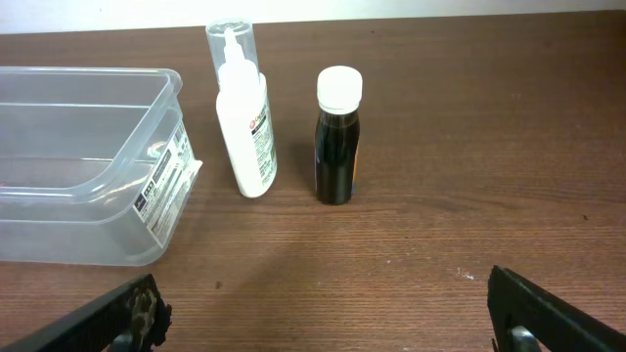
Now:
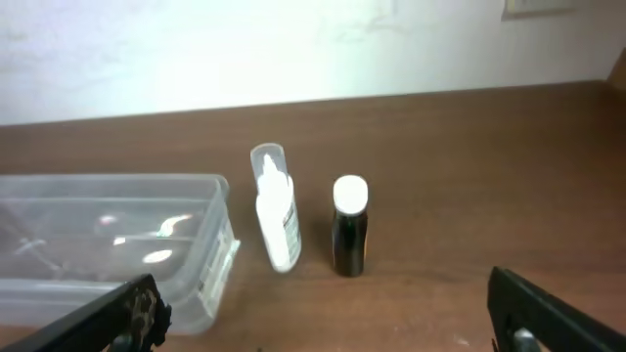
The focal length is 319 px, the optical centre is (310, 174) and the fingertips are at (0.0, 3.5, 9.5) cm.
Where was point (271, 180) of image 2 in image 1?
[236, 71]
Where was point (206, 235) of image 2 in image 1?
[146, 133]
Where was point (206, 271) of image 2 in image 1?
[150, 185]
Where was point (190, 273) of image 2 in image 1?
[119, 177]
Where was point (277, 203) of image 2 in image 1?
[244, 103]
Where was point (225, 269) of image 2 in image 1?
[180, 191]
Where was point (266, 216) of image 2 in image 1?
[228, 121]
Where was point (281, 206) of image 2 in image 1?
[249, 107]
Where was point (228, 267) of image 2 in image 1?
[184, 190]
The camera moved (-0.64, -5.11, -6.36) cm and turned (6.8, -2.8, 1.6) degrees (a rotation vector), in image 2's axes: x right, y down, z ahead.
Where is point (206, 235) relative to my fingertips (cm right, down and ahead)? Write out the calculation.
In image 1: (146, 133)
Lens distortion: small
Without the rotation = (146, 133) rotated by (-6.8, 2.8, -1.6) degrees = (166, 176)
Shift in y = 176 - 235 = -59 px
Pixels from centre = 176 - 174 = 2 px
Depth = (focal length * move down - pixels from centre * move ahead) / shift = (319 * (-5.11) - 2 * (-6.36)) / (-59) = (-1630.09 - (-12.72)) / (-59) = -1617.37 / (-59) = 27.4 cm
Right of the camera = (x - centre x) * depth / focal length = (206 - 310) * 27.4 / 319 = -8.9 cm
Down from the camera = (y - centre y) * depth / focal length = (235 - 174) * 27.4 / 319 = 5.2 cm
Offset = (right, down, depth) - fingertips = (-8.9, 5.2, 27.4) - (0.0, 3.5, 9.5) = (-8.9, 1.7, 17.9) cm
If I closed now, would that point be between the fingertips? no
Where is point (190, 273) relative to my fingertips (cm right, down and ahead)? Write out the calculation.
In image 1: (119, 177)
Lens distortion: small
Without the rotation = (119, 177) rotated by (-6.8, 2.8, -1.6) degrees = (139, 220)
Shift in y = 220 - 273 = -53 px
Pixels from centre = 220 - 174 = 46 px
Depth = (focal length * move down - pixels from centre * move ahead) / shift = (319 * (-5.11) - 46 * (-6.36)) / (-53) = (-1630.09 - (-292.56)) / (-53) = -1337.53 / (-53) = 25.2 cm
Right of the camera = (x - centre x) * depth / focal length = (190 - 310) * 25.2 / 319 = -9.5 cm
Down from the camera = (y - centre y) * depth / focal length = (273 - 174) * 25.2 / 319 = 7.8 cm
Offset = (right, down, depth) - fingertips = (-9.5, 7.8, 25.2) - (0.0, 3.5, 9.5) = (-9.5, 4.3, 15.7) cm
If I closed now, would that point be between the fingertips? no
